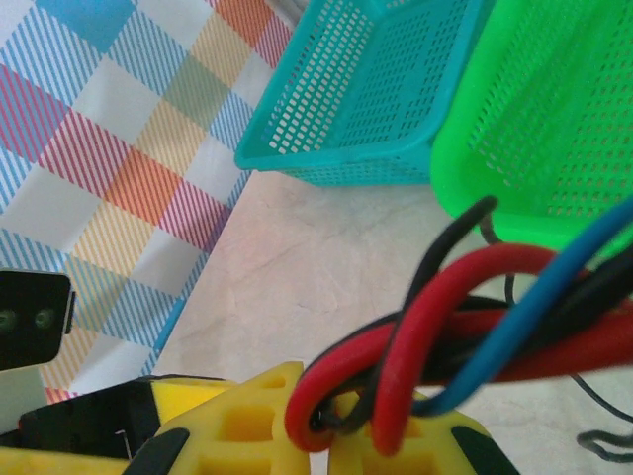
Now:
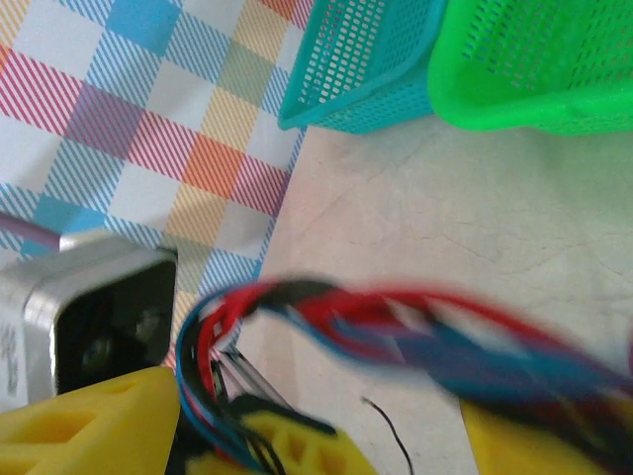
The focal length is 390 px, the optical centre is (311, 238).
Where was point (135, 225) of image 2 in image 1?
[33, 243]
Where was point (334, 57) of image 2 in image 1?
[303, 101]
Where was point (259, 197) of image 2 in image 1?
[192, 229]
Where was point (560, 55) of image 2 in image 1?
[546, 162]
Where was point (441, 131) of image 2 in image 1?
[413, 205]
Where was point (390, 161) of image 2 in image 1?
[352, 224]
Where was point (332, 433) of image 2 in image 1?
moved
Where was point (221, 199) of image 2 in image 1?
[146, 224]
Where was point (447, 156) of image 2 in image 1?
[418, 234]
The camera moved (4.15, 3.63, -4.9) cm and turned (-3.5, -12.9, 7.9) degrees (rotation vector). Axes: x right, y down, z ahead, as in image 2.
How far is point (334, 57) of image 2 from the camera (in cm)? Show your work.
In image 1: (303, 101)
Lens distortion: small
Without the rotation = (303, 101) rotated by (3.5, 12.9, -7.9) degrees = (371, 68)
Parallax in x = 371 - 334 = 37 px
Pixels from centre = 371 - 311 = 60 px
Depth = (focal length * move right - pixels from centre * move ahead) / parallax = (390 * 4.15 - 60 * (-4.9)) / 37 = (1618.5 - (-294)) / 37 = 1912.5 / 37 = 51.7 cm
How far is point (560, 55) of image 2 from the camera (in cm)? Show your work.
In image 1: (546, 162)
Lens distortion: small
Without the rotation = (546, 162) rotated by (3.5, 12.9, -7.9) degrees = (675, 75)
Parallax in x = 675 - 560 = 115 px
Pixels from centre = 675 - 311 = 364 px
Depth = (focal length * move right - pixels from centre * move ahead) / parallax = (390 * 4.15 - 364 * (-4.9)) / 115 = (1618.5 - (-1783.6)) / 115 = 3402.1 / 115 = 29.6 cm
